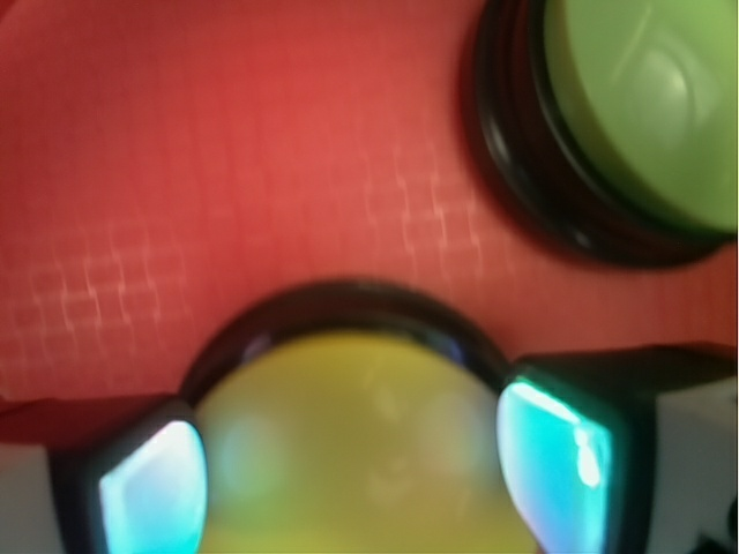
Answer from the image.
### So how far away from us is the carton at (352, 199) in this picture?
not in view

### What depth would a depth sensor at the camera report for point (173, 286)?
about 9.5 cm

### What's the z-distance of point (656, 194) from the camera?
about 6.4 cm

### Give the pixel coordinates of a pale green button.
(647, 104)

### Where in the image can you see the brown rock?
can't see any brown rock

